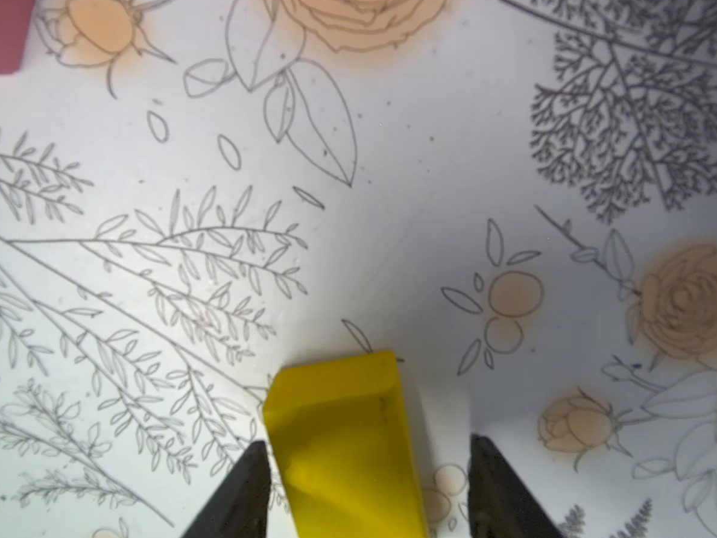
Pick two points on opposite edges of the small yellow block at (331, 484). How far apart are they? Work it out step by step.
Physical size ≈ 2.8 cm
Edge pixels: (286, 493), (414, 468)
Size in pixels = √((414 - 286)² + (493 - 468)²) = 130 px
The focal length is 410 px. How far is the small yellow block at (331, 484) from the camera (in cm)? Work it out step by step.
Depth = focal length × physical size / size in pixels = 410 × 2.8 / 130 = 8.8 cm
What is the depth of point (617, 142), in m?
0.089
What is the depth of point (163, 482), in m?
0.112
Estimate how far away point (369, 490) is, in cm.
8.8
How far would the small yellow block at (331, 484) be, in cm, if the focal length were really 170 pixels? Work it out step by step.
Depth = focal length × physical size / size in pixels = 170 × 2.8 / 130 = 3.7 cm
